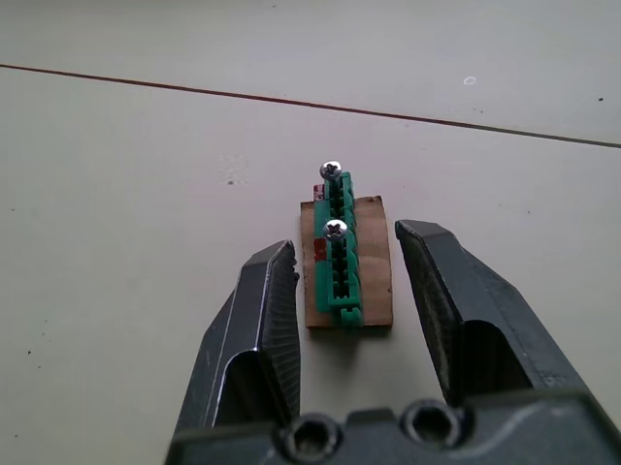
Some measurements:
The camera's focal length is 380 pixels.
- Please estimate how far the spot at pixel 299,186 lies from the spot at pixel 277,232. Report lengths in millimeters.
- Looks like 19 millimeters.
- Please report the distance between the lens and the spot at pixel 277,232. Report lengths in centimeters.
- Somewhere near 12.1 centimeters.
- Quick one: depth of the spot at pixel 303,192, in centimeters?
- I'd say 12.8 centimeters.
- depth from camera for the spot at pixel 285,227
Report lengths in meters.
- Close to 0.122 meters.
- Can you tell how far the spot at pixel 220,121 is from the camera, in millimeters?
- Its depth is about 148 millimeters.
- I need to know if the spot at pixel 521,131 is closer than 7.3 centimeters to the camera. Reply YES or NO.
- NO
